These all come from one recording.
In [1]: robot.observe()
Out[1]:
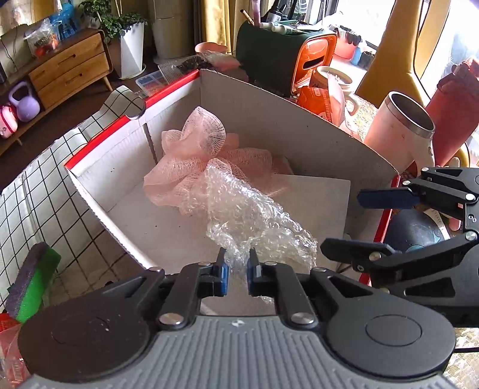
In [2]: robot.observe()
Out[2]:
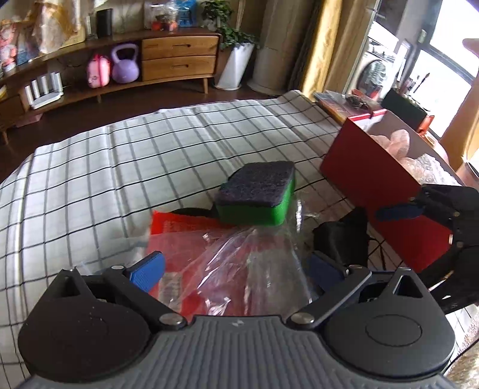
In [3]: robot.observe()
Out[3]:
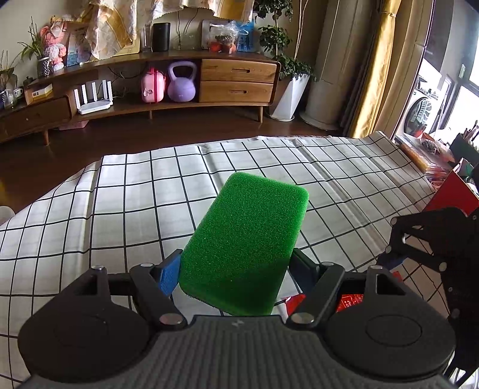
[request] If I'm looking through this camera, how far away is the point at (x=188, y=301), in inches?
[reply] 7.0
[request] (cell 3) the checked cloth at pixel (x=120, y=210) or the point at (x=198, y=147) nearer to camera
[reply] checked cloth at pixel (x=120, y=210)
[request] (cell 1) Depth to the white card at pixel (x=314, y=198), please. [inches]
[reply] 8.6
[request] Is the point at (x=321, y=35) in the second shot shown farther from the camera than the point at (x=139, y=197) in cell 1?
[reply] Yes
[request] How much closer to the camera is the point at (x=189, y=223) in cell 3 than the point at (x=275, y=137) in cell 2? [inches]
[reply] 6.4
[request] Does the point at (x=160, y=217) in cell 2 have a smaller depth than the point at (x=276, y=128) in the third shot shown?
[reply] Yes
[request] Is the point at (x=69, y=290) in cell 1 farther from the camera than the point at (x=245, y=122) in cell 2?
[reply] No
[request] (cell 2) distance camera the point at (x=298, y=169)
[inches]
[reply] 14.0
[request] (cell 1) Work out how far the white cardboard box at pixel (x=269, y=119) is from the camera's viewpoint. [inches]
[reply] 10.3
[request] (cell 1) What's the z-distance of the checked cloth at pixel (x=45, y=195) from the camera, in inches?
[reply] 11.0
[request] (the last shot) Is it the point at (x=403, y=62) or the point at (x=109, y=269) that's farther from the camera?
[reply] point at (x=403, y=62)
